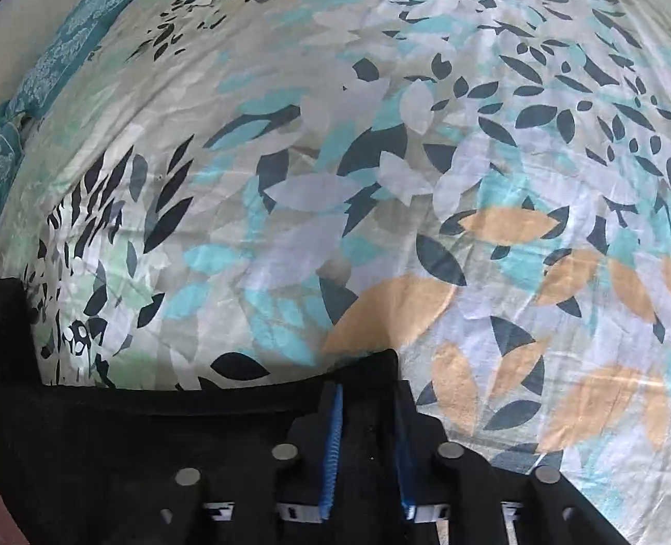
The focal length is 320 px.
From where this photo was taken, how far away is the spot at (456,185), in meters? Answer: 0.134 meters
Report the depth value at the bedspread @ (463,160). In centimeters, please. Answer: 13.6 centimeters
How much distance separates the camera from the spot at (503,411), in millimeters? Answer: 106 millimeters
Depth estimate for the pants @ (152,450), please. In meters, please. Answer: 0.141 meters
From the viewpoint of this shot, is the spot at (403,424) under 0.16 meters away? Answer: Yep
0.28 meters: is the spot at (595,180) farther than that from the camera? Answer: Nope
